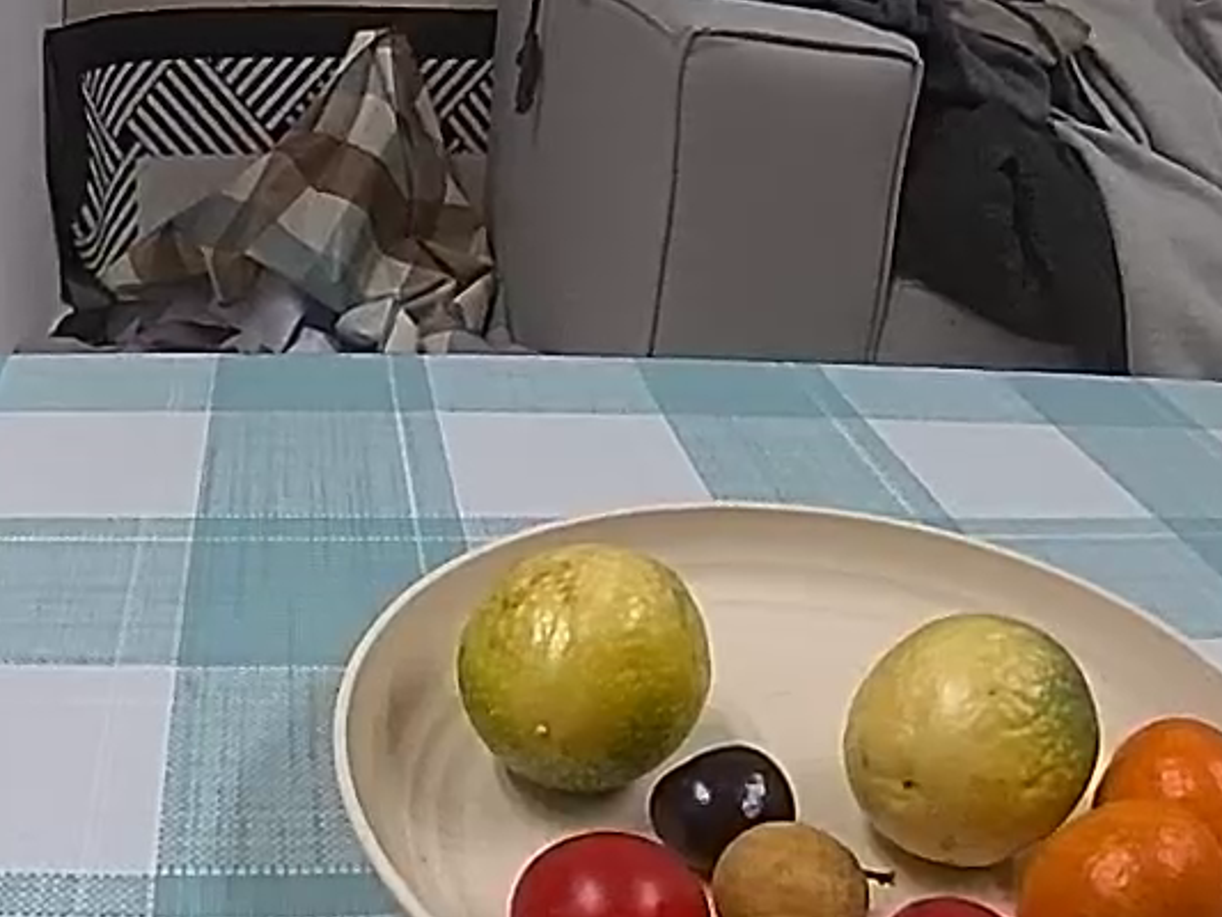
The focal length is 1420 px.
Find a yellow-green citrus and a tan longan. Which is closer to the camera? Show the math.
Yellow-green citrus: at (583, 668), depth ≈ 25.4 cm
Tan longan: at (794, 881), depth ≈ 22.7 cm
Compare the depths: 22.7 < 25.4
Answer: tan longan
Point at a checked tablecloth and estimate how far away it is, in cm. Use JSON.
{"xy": [90, 755], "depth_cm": 28.0}
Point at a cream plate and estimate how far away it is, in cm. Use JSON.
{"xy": [1007, 571], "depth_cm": 34.0}
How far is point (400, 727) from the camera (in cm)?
27.8
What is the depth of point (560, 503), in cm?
41.1
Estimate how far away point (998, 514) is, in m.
0.43
